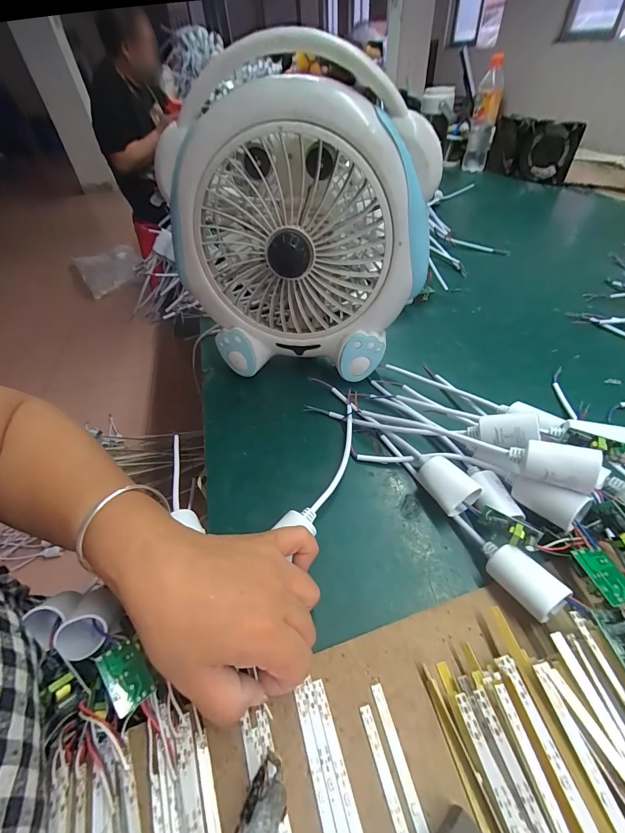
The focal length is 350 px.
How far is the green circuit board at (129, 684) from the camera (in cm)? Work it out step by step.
Opposite edges: (113, 643), (139, 706)
Real span ≈ 4.0 cm
Span in the image = √((139 − 113)² + (706 − 643)²) = 68 px
Depth = focal length × real span ÷ span in the image = 350 × 4.0 ÷ 68 = 20.6 cm
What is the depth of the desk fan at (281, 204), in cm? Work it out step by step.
Opposite edges: (294, 26), (294, 357)
Real span ≈ 33.5 cm
Span in the image = 357 − 26 = 331 px
Depth = focal length × real span ÷ span in the image = 350 × 33.5 ÷ 331 = 35.4 cm
